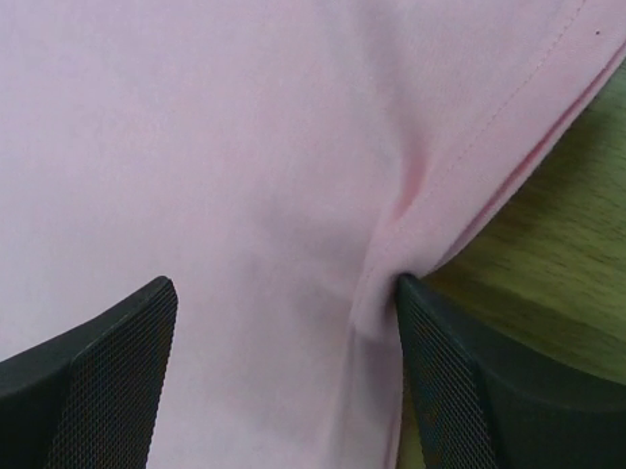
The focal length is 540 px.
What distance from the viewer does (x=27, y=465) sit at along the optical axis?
0.239ft

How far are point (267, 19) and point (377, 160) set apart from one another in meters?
0.063

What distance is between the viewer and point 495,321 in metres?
0.165

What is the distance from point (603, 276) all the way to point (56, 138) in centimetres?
21.9

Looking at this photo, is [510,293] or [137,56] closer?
[510,293]

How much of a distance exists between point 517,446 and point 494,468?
11 mm

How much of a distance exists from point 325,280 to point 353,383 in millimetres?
37

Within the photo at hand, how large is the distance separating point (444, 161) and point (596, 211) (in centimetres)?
4.4

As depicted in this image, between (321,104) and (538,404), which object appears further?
(321,104)

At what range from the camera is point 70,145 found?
23.0cm

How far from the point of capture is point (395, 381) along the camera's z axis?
0.180m

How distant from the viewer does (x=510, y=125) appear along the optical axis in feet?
0.499

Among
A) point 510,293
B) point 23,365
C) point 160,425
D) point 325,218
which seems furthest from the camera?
point 160,425

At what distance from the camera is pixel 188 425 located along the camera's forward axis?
0.735ft

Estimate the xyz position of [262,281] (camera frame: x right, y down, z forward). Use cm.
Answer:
(-1.8, 1.7, 19.7)

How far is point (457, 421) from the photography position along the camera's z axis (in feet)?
0.313

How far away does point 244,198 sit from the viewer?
195mm

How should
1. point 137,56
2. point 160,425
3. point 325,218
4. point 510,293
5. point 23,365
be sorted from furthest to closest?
point 160,425
point 137,56
point 325,218
point 510,293
point 23,365

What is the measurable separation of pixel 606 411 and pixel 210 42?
179 millimetres

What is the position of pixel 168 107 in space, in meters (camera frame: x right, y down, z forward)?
(-0.056, -0.049, 0.204)

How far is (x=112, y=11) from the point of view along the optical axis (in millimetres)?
209

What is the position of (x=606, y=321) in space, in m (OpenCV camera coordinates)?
(0.083, 0.024, 0.152)

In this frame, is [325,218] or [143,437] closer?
[143,437]
